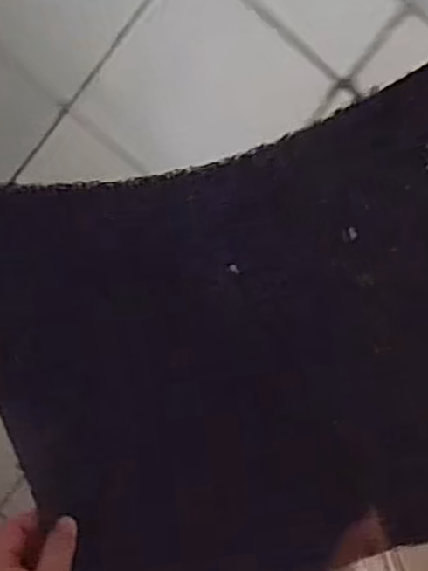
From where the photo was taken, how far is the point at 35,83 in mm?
1156

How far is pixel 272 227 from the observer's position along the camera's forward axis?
66.8cm

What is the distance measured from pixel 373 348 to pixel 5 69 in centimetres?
79.1

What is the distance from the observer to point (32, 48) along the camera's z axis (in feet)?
3.768

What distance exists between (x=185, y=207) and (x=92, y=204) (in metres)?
0.087

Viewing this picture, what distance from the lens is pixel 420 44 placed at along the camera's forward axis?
101.9cm

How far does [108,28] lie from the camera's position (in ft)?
3.914

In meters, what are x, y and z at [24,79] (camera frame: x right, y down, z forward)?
(-0.289, -0.317, 1.147)

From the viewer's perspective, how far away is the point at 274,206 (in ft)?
2.188

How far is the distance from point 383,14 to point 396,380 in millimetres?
675

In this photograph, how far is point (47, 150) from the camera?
1.126 metres

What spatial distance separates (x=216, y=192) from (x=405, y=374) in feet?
0.838

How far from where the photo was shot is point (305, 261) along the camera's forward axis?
0.657 meters

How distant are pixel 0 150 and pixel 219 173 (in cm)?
55.8

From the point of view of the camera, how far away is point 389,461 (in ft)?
1.968

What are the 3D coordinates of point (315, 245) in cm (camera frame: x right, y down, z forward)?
(10.1, -3.7, 65.1)

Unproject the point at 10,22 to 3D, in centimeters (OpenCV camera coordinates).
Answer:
(-30.1, -39.3, 112.6)
